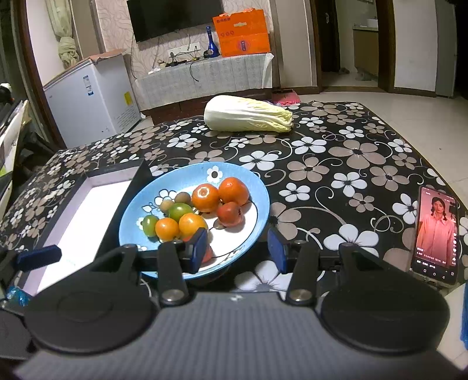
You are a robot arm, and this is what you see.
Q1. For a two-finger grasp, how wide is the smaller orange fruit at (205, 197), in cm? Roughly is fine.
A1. 4 cm

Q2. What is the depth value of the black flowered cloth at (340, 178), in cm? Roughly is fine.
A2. The camera is 32 cm from the black flowered cloth at (340, 178).

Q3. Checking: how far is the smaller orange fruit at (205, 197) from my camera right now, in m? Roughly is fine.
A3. The depth is 0.29 m.

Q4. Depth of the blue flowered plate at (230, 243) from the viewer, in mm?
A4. It's 254 mm away.

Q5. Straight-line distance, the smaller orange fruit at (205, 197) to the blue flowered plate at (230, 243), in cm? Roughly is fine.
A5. About 7 cm, straight-line.

